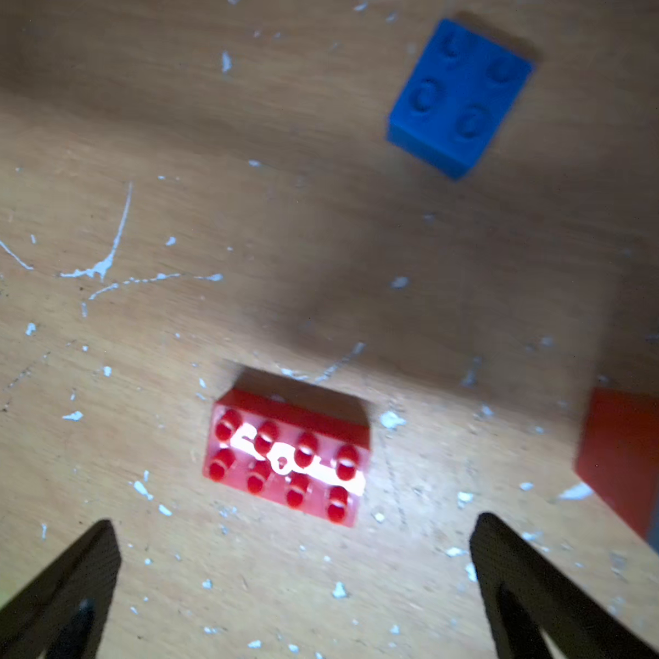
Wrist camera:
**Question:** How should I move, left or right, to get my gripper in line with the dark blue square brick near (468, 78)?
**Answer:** right

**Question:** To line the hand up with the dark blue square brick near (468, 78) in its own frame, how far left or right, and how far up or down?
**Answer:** 56 mm to the right, 101 mm up

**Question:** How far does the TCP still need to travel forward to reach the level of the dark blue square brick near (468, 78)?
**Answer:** 73 mm

